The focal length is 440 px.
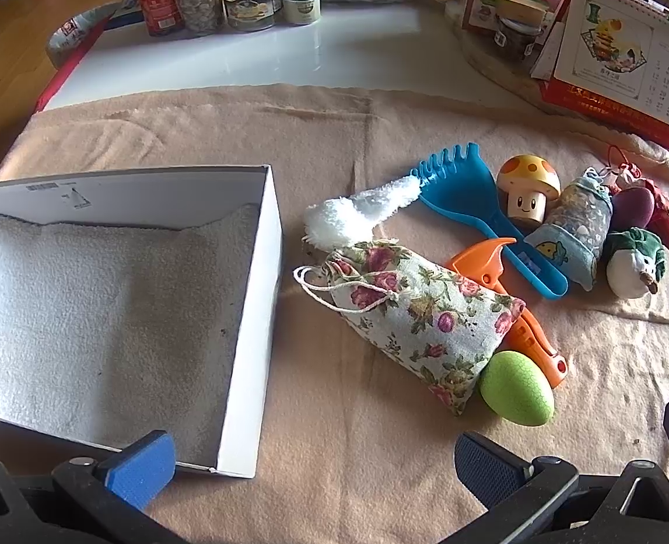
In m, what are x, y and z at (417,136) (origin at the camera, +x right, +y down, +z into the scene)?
(0.095, -0.157, 0.480)

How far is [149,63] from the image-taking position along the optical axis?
0.567m

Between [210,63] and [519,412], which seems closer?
[519,412]

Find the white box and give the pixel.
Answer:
(245, 339)

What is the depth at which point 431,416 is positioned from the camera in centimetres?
32.2

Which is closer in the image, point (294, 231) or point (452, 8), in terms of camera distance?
point (294, 231)

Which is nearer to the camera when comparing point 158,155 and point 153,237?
point 153,237

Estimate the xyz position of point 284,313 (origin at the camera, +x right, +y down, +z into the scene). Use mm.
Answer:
(-42, 34, 357)

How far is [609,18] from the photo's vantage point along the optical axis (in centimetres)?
35.9

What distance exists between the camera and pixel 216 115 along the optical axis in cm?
48.9

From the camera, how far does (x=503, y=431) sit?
32.0cm

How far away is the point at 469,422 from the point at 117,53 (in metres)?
0.729

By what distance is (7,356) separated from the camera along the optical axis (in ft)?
1.005

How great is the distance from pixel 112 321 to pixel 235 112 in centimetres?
29.2

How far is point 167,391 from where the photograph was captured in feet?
0.981

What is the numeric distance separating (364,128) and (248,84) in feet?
0.560

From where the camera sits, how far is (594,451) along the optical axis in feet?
1.021

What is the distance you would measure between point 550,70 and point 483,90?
3.92 inches
